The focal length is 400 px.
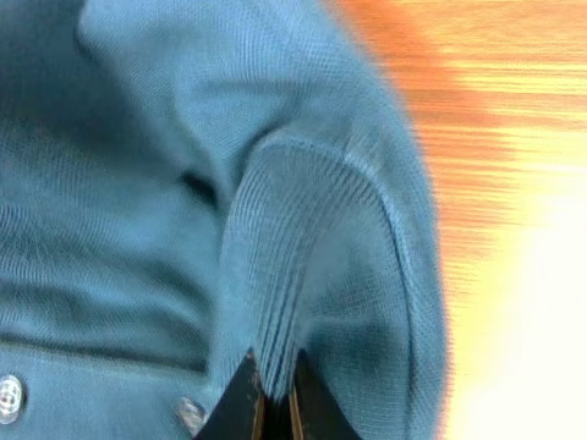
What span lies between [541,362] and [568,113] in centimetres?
9.7

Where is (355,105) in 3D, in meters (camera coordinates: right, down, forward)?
(0.025, -0.047, 0.162)

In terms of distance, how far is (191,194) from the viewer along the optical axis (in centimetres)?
16.7

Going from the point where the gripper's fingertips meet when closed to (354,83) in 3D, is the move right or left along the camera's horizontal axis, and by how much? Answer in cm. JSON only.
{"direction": "right", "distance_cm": 2.7}

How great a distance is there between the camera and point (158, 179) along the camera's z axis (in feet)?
0.548

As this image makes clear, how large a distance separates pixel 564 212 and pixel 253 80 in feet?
0.440

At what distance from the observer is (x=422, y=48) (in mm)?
157

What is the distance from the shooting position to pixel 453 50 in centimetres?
15.6

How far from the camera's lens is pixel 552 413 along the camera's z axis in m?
0.158

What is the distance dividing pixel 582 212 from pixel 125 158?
0.184 meters

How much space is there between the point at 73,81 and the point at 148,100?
33 millimetres

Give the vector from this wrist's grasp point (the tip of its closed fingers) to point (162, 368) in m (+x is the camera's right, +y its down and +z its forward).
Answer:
(-0.046, 0.020, 0.049)

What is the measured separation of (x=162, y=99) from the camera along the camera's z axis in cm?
17.1

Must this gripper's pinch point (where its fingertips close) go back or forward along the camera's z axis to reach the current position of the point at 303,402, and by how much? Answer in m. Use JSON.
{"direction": "back", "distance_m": 0.030}

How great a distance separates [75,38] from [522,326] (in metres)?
0.223

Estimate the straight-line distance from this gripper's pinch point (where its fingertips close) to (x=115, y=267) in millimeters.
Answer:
91

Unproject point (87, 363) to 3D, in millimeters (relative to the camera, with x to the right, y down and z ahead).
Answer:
(-76, 53, 144)

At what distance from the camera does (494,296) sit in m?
0.159

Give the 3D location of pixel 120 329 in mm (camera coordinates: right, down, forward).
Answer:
(-66, 42, 149)

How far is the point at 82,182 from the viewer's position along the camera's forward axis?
0.161m

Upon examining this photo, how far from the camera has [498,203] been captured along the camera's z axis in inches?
6.17

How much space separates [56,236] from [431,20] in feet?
0.563
